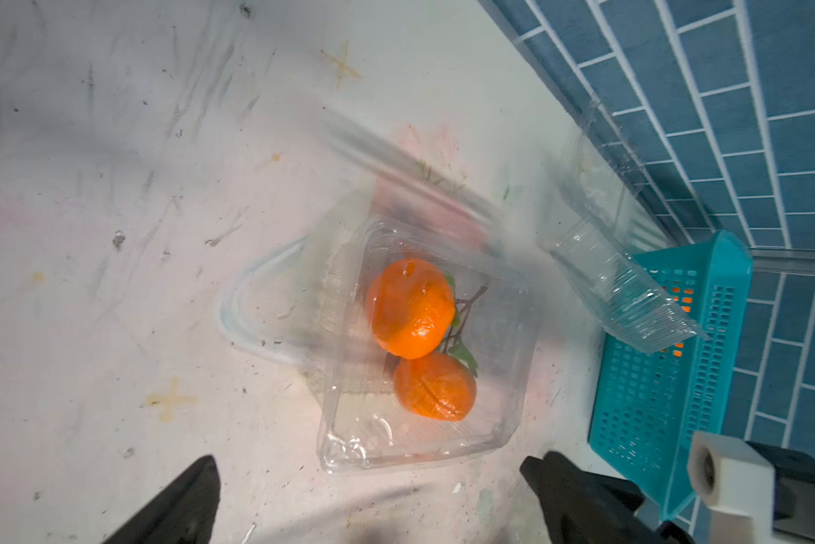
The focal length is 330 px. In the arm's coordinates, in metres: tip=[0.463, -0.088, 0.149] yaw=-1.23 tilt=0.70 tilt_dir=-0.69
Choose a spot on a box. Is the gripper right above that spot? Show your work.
Box: pixel (498, 430)
Spot straight below the gripper: (254, 335)
Offset right in the image ≈ 0.255 m
Offset up in the image ≈ -0.152 m
Image right, in the arm's axes = (cos(yaw), sin(yaw)) = (cos(-1.23), sin(-1.23)) = (0.334, -0.942)
Image up, in the arm's axes = (-sin(yaw), cos(yaw)) = (0.942, 0.334)
Move = offset right * image right + offset up * image up = 0.255 * (0.334, -0.942) + (-0.152) * (0.942, 0.334) = (-0.058, -0.291) m
Target = tip + move = (0.463, -0.088) + (-0.058, -0.291) = (0.405, -0.379) m
Distance to move = sqrt((-0.058)^2 + (-0.291)^2) = 0.297 m
Lined up (within 0.02 m)? 0.297 >= 0.02, so no
